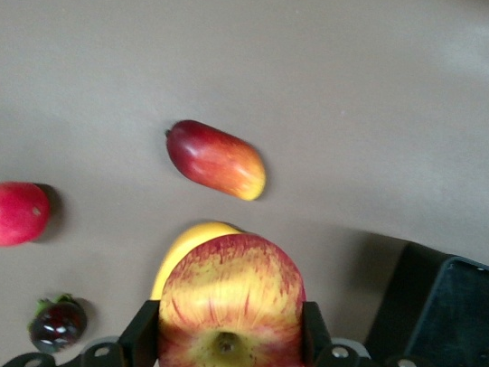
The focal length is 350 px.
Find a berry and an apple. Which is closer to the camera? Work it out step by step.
Berry: at (58, 323), depth ≈ 40.5 cm
Apple: at (230, 319), depth ≈ 13.0 cm
Compare the depths: 13.0 < 40.5
Closer: apple
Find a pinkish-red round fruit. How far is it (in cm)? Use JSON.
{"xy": [5, 212], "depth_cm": 36.9}
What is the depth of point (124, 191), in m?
0.431
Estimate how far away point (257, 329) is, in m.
0.131
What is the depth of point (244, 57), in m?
0.412
